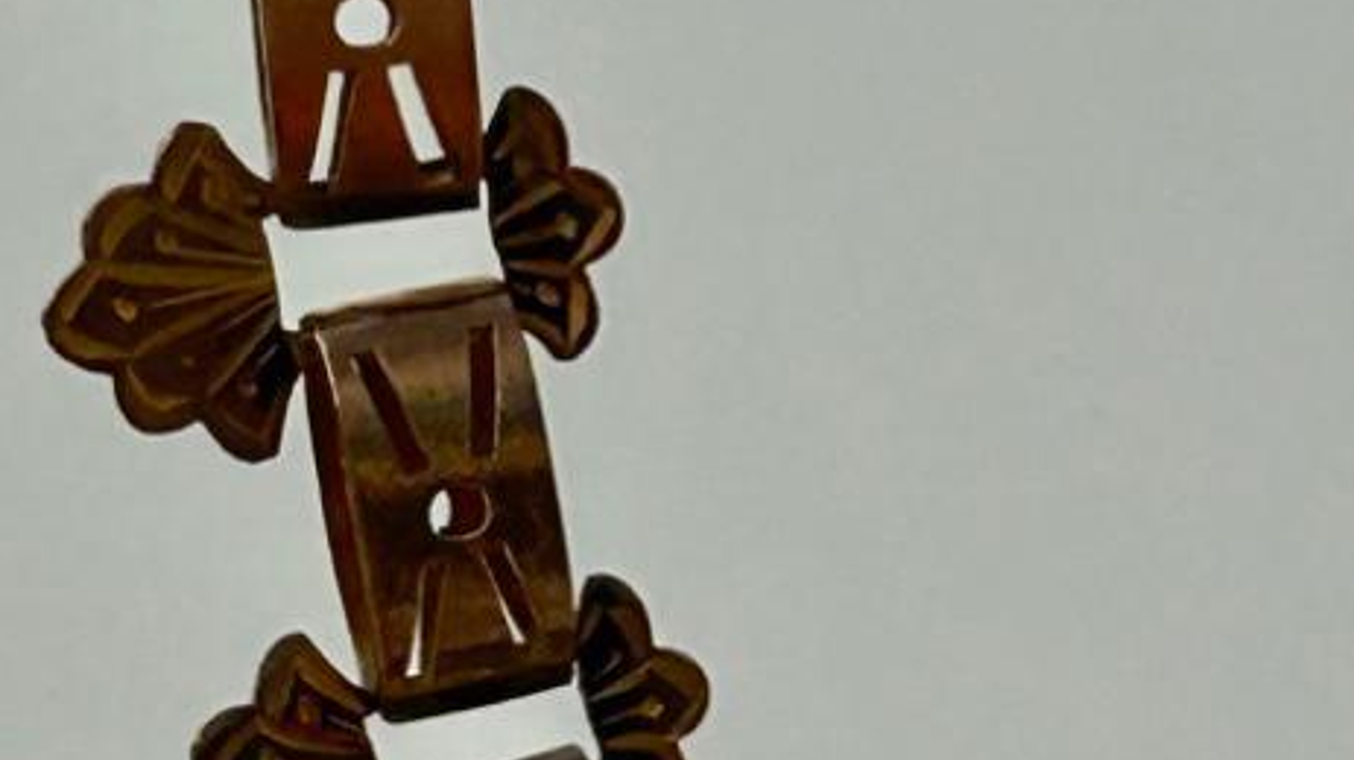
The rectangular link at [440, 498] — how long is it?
0.7 inches
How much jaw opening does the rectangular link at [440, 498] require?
0.4 inches
